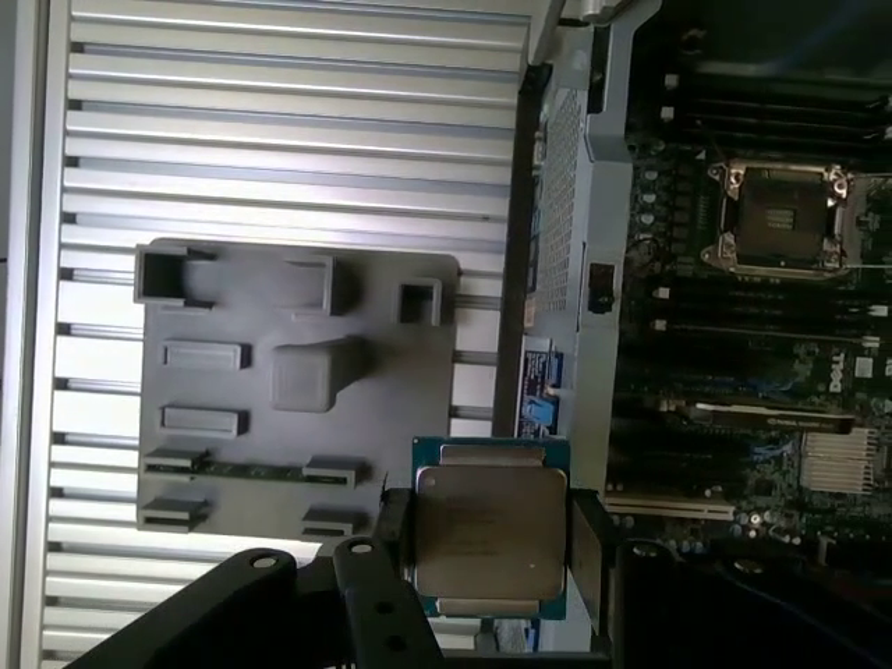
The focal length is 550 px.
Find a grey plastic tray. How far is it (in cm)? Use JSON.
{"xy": [298, 363], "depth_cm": 24.8}
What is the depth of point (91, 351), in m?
0.39
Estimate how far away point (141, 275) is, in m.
0.35
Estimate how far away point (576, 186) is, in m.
0.24
